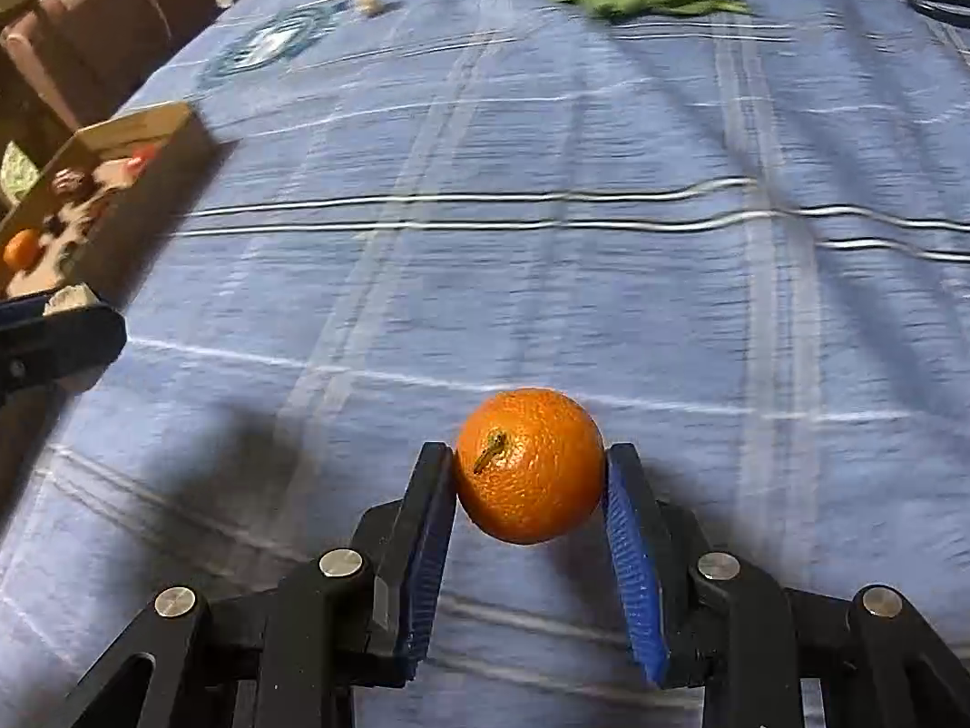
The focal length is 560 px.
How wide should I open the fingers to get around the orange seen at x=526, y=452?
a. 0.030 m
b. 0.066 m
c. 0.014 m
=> a
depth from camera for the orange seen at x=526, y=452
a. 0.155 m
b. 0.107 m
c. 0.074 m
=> b
